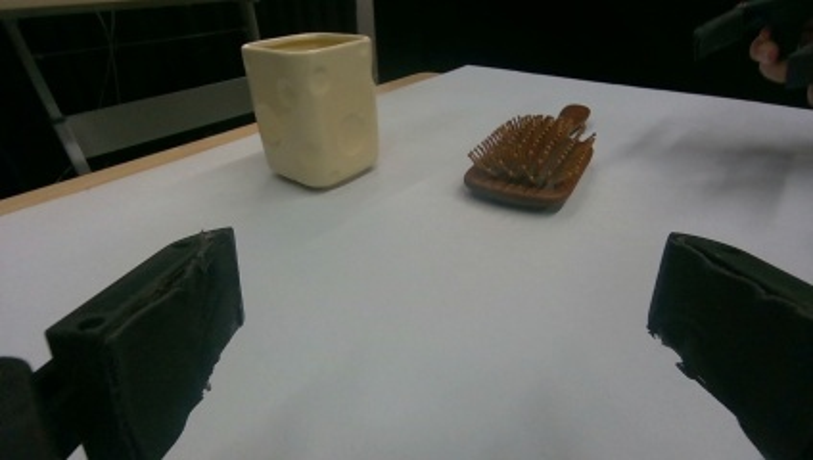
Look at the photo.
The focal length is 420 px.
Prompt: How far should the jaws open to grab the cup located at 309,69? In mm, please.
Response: Looks like 97mm.

